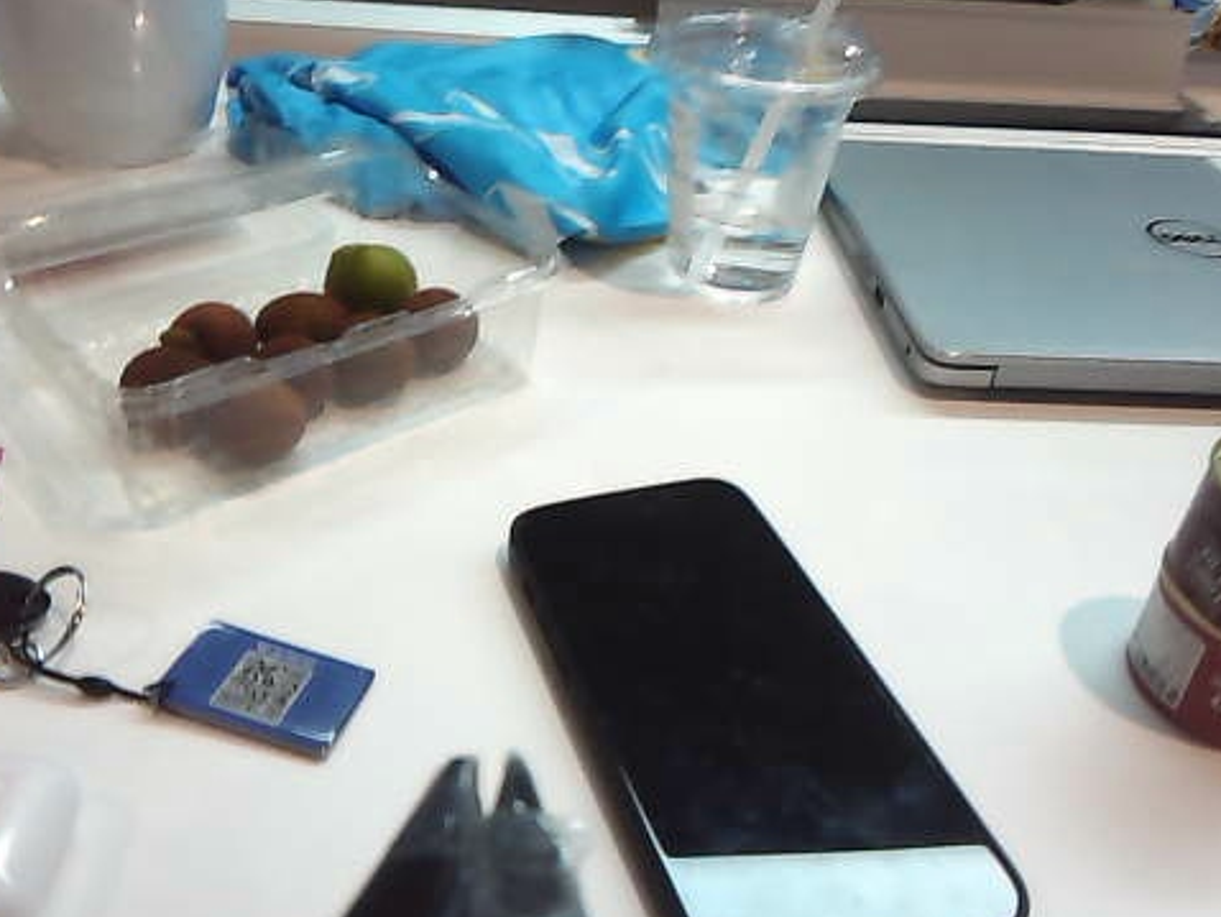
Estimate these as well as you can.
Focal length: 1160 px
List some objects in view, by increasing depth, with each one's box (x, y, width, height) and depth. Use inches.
1. blue key tag: [148, 623, 227, 133], 11.9 in
2. brown round fruit: [120, 347, 89, 100], 13.0 in
3. brown round fruit: [202, 378, 107, 89], 14.4 in
4. brown round fruit: [258, 332, 77, 87], 14.4 in
5. brown round fruit: [335, 314, 81, 92], 15.0 in
6. brown round fruit: [404, 286, 76, 89], 15.7 in
7. brown round fruit: [161, 301, 94, 62], 15.9 in
8. brown round fruit: [255, 291, 95, 51], 16.4 in
9. clear plastic cup: [651, 10, 230, 291], 17.8 in
10. blue plastic bag: [227, 36, 442, 207], 23.7 in

